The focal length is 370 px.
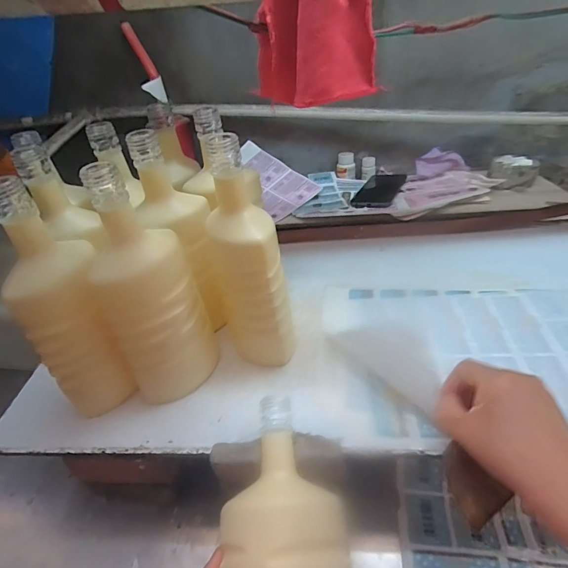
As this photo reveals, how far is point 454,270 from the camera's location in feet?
1.774

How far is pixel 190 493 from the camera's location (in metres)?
0.450

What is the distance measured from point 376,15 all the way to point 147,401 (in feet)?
2.396

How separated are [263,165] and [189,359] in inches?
20.33

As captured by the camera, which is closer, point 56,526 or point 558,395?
point 558,395

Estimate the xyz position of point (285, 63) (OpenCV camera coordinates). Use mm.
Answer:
(2, -240, 406)

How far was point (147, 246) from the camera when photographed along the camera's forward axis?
0.348 m

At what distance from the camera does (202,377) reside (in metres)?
0.429

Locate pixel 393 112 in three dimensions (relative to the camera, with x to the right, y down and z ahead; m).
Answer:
(0.209, -0.328, 0.711)

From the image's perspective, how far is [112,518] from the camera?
1.422 ft

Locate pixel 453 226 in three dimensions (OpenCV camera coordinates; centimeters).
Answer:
(28.3, -9.6, 62.1)

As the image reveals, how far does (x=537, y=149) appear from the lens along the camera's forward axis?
2.535 feet

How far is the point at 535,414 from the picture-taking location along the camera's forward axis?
0.915 ft

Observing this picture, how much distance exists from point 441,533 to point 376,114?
670 millimetres

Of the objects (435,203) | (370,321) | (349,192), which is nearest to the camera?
(370,321)

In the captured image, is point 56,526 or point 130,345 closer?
point 130,345

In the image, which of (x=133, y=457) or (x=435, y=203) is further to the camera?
(x=435, y=203)

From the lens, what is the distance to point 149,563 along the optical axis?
0.401m

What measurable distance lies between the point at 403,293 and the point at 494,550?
297 millimetres

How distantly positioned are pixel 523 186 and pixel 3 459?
0.947m

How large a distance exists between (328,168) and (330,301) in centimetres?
43.0

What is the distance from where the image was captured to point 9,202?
1.047ft

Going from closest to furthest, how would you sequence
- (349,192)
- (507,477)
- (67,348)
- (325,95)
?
(507,477), (67,348), (325,95), (349,192)
